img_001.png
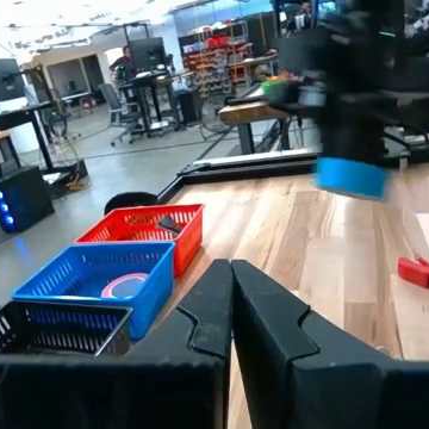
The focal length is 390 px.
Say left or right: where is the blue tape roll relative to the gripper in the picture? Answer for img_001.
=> right
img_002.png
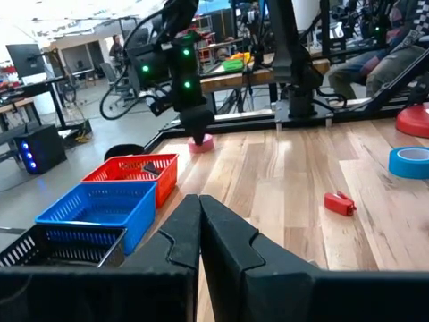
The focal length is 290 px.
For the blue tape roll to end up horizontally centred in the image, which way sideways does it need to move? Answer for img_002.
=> left
